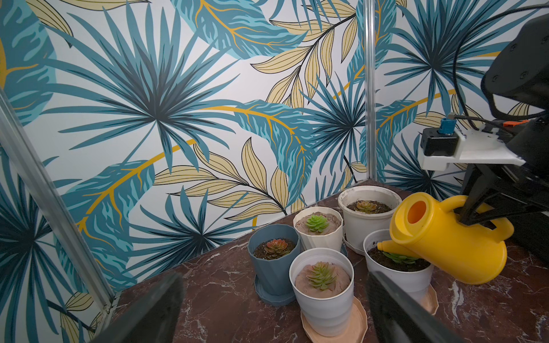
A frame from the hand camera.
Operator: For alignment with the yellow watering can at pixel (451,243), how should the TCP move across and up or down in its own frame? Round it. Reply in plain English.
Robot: Shift 27 cm right and 13 cm down.
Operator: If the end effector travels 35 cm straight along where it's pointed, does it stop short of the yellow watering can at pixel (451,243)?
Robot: no
